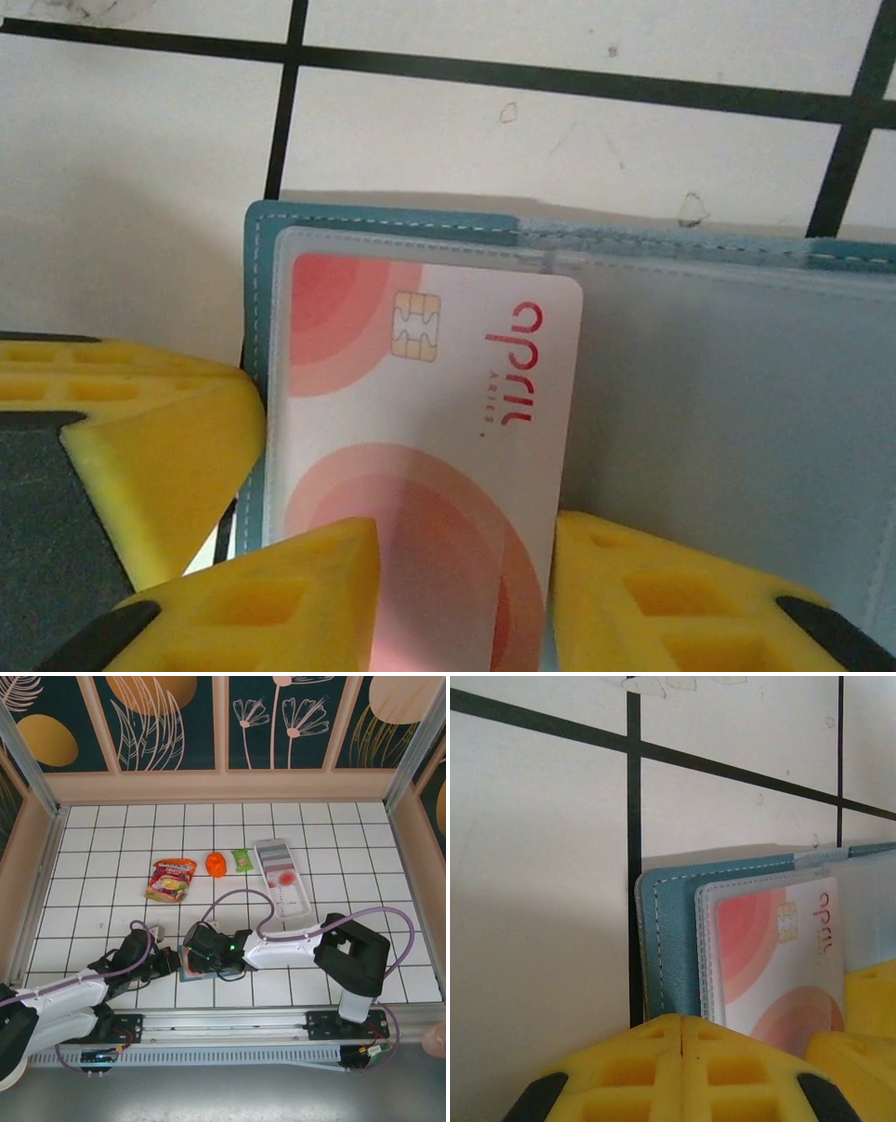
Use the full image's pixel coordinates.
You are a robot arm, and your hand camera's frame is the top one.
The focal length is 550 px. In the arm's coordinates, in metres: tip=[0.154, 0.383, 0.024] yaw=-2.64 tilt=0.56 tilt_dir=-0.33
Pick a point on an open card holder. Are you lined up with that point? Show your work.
Open card holder: pixel (701, 363)
Going straight down, the gripper lands at: (459, 545)
Offset right in the image ≈ 0.037 m
Offset up in the image ≈ 0.031 m
Image right, in the arm's axes = (cos(yaw), sin(yaw)) = (cos(-2.64), sin(-2.64)) = (-0.877, -0.481)
Image up, in the arm's axes = (-sin(yaw), cos(yaw)) = (0.481, -0.877)
Move = offset right × image right + offset up × image up = 0.037 × (-0.877, -0.481) + 0.031 × (0.481, -0.877) = (-0.018, -0.045) m
Target = tip + move = (0.154, 0.383) + (-0.018, -0.045) = (0.136, 0.338) m
Distance to move = √((-0.018)² + (-0.045)²) = 0.048 m
Lined up (within 0.02 m)? 0.048 ≥ 0.02, so no
